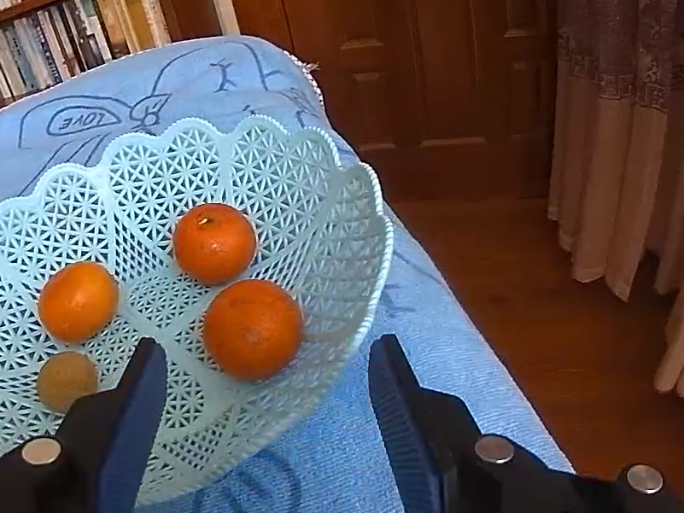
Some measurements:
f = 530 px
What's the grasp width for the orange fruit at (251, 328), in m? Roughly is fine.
0.04 metres
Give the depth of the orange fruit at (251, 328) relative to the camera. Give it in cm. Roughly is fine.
19 centimetres
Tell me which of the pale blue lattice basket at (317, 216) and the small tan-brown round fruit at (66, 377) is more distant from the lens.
the pale blue lattice basket
